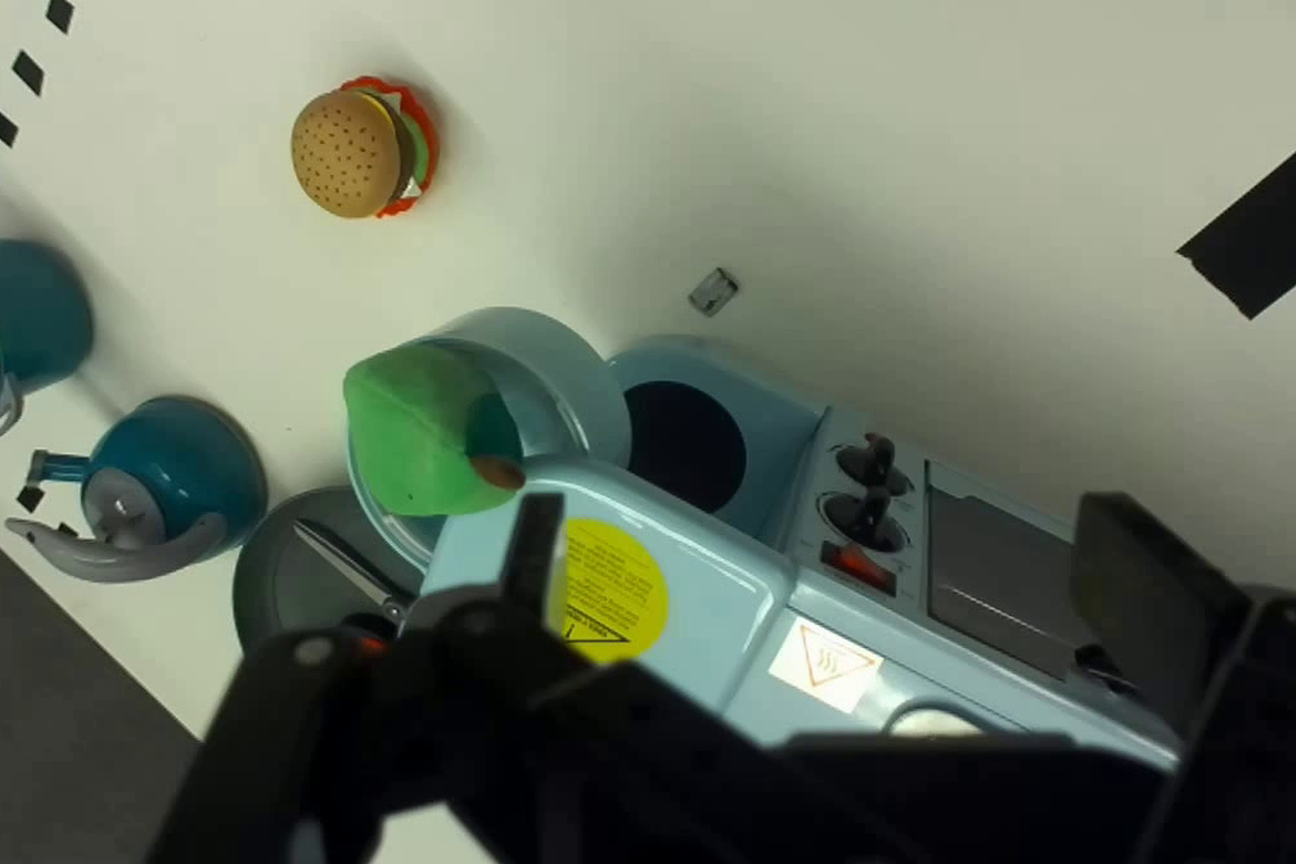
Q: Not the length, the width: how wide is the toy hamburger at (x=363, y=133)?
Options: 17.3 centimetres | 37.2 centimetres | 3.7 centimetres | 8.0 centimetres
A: 8.0 centimetres
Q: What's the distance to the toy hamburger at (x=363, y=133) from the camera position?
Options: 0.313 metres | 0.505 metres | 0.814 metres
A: 0.505 metres
